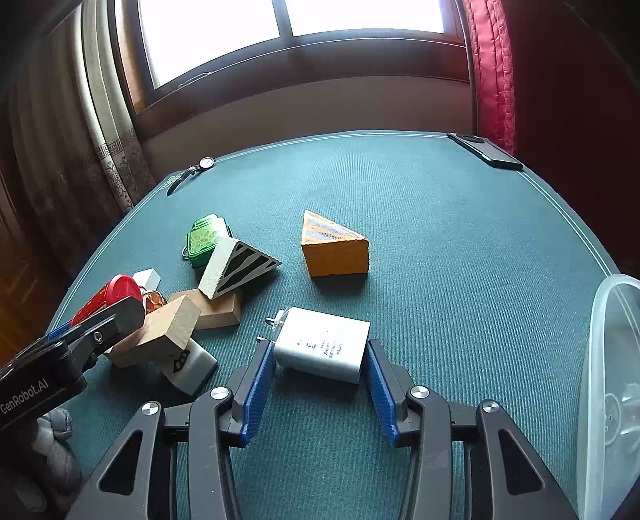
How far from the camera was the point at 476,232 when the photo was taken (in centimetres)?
18.1

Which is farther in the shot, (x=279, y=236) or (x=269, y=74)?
(x=269, y=74)

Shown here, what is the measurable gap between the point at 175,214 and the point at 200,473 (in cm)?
35.4

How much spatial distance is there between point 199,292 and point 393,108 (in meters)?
0.628

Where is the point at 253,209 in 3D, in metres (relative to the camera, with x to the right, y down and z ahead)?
(-0.074, -0.079, 0.257)

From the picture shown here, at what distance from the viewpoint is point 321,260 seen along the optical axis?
16.1 centimetres

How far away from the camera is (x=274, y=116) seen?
1.797 ft

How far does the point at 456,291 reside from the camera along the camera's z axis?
0.146 m

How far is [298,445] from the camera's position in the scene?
0.101m

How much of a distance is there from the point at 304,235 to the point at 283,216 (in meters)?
0.088

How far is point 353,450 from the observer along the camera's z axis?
9.6 centimetres

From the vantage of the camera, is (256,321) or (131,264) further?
(131,264)

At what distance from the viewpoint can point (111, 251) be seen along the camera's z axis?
0.951 feet

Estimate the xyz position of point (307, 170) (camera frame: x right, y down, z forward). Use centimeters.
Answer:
(-2.0, -14.8, 30.7)

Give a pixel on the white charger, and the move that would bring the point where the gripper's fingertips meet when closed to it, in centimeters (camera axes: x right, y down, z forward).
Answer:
(322, 350), offset (-0.1, -0.5, -1.9)

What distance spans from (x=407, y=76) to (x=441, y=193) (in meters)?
0.477

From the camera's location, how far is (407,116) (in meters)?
0.508

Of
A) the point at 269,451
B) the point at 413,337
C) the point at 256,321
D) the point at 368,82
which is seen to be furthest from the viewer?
the point at 368,82
